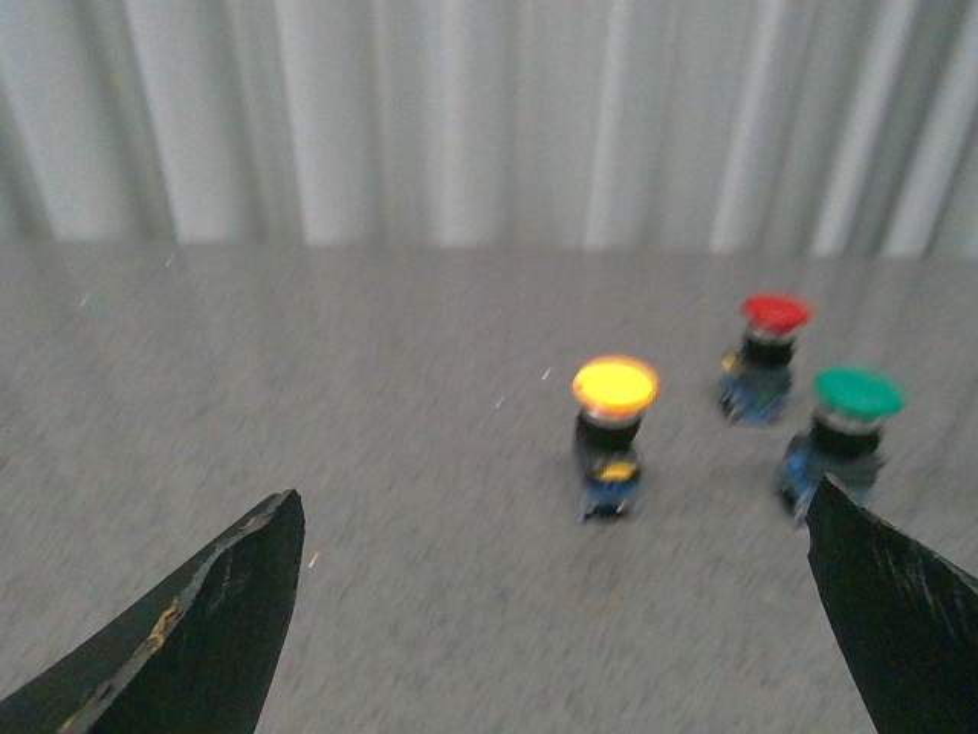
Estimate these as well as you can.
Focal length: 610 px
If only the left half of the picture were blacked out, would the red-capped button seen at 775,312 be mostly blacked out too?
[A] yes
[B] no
B
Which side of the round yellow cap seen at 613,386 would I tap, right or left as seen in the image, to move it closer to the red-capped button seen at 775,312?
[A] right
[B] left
B
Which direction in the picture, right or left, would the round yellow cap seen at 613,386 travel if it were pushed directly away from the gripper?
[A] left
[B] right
B
